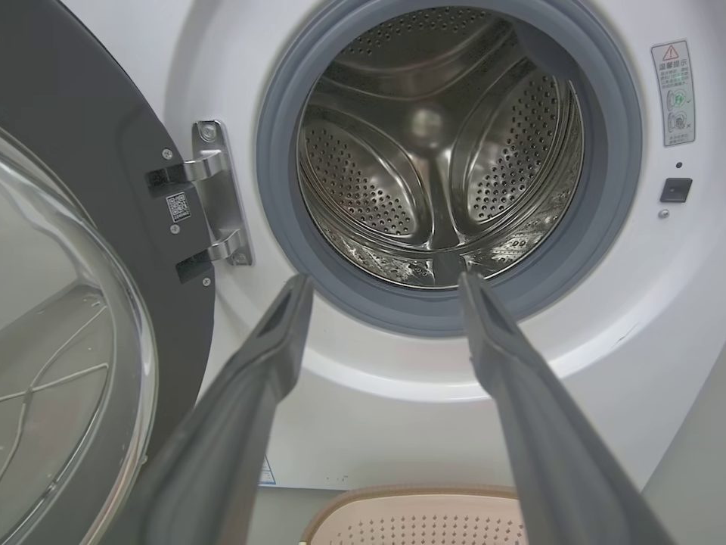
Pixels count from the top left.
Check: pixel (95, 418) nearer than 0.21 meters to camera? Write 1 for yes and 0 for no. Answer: 0
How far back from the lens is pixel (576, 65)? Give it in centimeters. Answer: Approximately 28.9 centimeters.
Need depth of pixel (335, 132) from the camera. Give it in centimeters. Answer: Approximately 69.9 centimeters.
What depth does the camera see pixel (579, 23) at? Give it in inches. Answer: Approximately 10.0 inches.
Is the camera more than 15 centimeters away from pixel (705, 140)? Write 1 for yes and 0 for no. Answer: 1
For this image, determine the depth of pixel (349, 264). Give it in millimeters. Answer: Approximately 476 millimeters.
